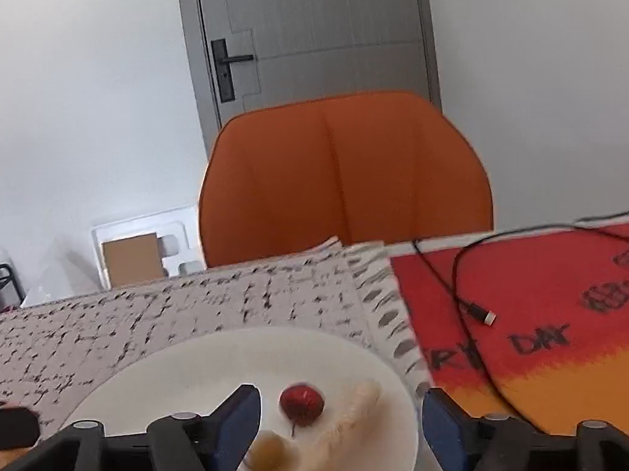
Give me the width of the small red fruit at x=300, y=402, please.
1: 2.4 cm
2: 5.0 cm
1
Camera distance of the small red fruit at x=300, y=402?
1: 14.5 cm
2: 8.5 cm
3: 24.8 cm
3
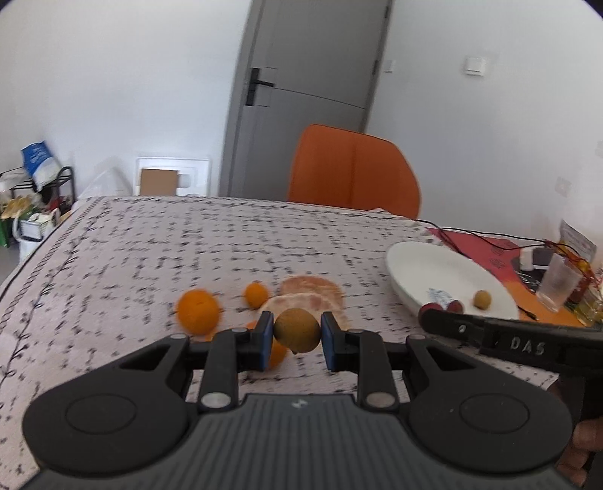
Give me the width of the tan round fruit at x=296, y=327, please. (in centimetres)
2.5 cm.
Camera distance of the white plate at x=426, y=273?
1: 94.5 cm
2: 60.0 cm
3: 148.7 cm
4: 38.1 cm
4
